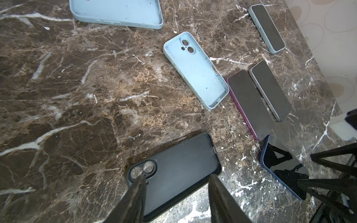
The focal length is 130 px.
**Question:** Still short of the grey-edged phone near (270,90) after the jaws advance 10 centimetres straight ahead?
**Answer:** yes

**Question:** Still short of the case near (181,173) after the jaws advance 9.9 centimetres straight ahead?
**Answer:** no

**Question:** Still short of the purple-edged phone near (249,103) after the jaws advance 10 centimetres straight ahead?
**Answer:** yes

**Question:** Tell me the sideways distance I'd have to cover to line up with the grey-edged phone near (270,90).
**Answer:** right 23.8 centimetres

